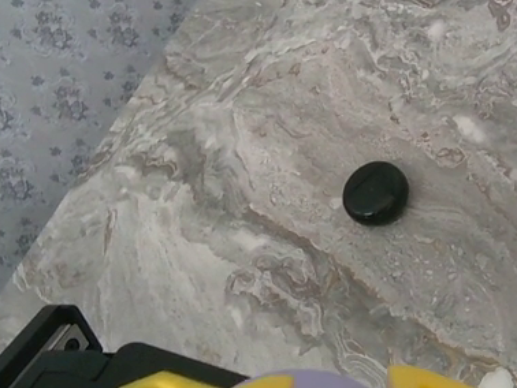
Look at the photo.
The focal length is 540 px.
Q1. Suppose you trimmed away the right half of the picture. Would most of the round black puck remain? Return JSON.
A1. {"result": "no"}

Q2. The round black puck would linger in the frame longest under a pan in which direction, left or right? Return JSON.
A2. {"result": "right"}

